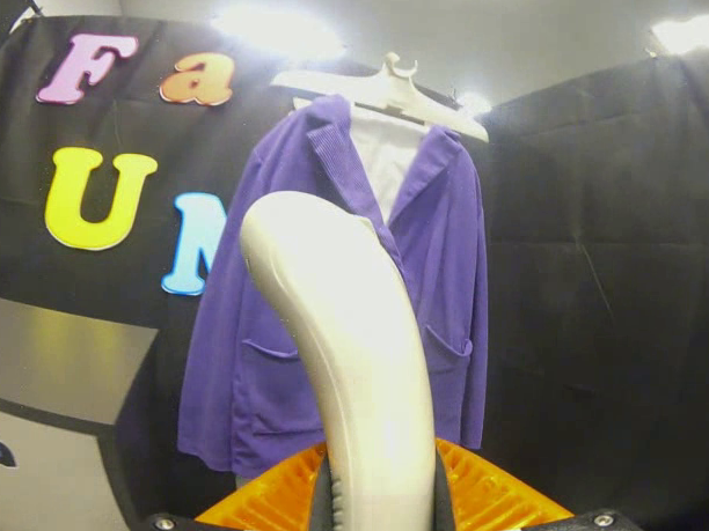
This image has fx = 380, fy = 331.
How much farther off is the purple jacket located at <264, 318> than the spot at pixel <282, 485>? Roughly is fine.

About 33 centimeters.

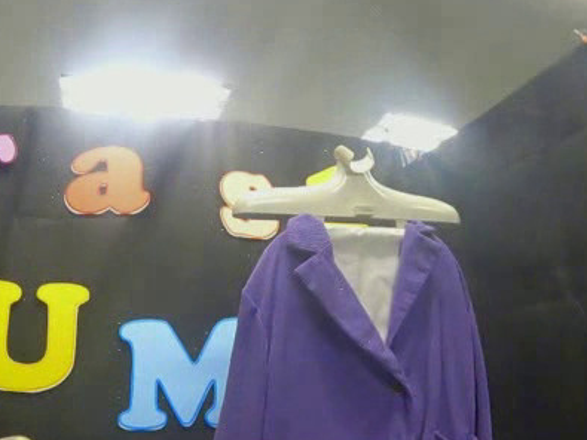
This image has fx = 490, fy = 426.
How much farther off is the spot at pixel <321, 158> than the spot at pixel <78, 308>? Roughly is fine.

About 57 centimeters.

